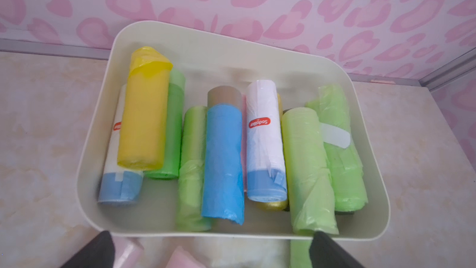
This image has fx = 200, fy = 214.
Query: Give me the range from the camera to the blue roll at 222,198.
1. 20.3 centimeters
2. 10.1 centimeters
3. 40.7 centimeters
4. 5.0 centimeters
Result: 1
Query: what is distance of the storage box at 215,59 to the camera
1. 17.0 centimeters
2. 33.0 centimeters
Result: 2
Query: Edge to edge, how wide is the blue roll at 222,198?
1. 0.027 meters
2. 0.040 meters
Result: 2
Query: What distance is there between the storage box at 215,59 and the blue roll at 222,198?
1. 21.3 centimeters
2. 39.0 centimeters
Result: 1
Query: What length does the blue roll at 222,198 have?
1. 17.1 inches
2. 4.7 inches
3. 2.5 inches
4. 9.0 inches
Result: 2
